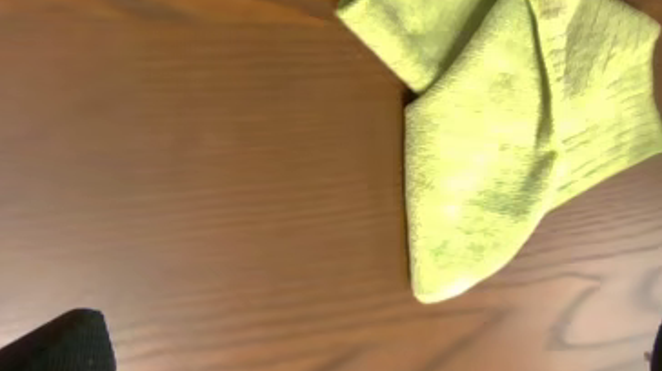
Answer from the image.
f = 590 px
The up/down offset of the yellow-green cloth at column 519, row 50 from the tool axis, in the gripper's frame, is 4.2 cm down.
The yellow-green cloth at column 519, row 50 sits 28.3 cm from the gripper's fingertips.
